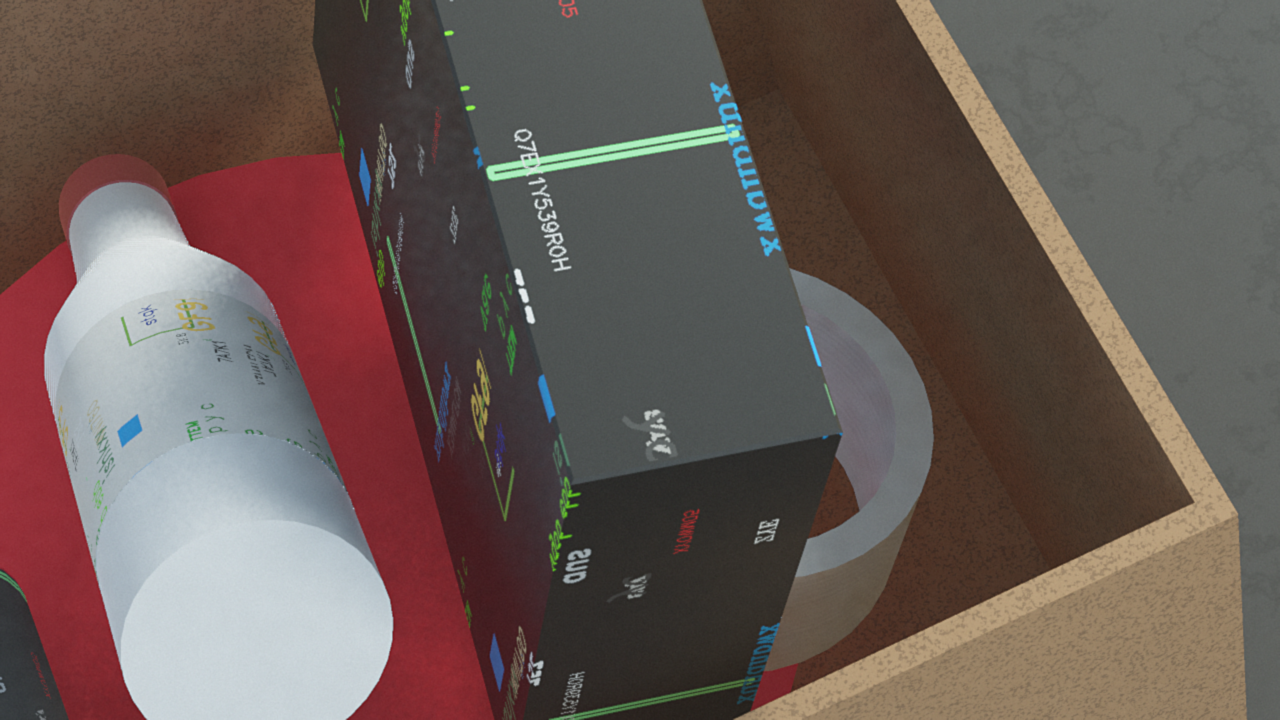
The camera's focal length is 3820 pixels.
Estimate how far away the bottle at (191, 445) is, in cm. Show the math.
Actual span ≈ 5.9 cm
Edge pixels: (71, 478), (315, 412)
Span in the image = √((315 − 71)² + (478 − 412)²) = 253 px
Distance = focal length × actual span ÷ span in the image = 3820 × 5.9 ÷ 253 = 89.1 cm
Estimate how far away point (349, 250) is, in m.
1.045
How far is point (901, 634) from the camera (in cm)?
107.6
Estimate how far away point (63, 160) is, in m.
1.056
